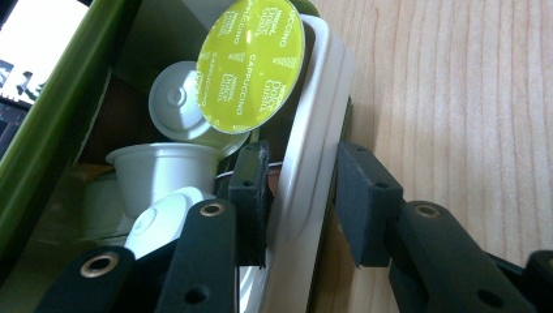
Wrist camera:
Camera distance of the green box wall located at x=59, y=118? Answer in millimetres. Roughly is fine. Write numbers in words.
ninety millimetres
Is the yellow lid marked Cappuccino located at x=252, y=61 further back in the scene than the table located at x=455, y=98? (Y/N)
N
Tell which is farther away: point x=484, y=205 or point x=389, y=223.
point x=484, y=205
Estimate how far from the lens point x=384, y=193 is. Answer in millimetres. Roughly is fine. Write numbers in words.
seventy-one millimetres
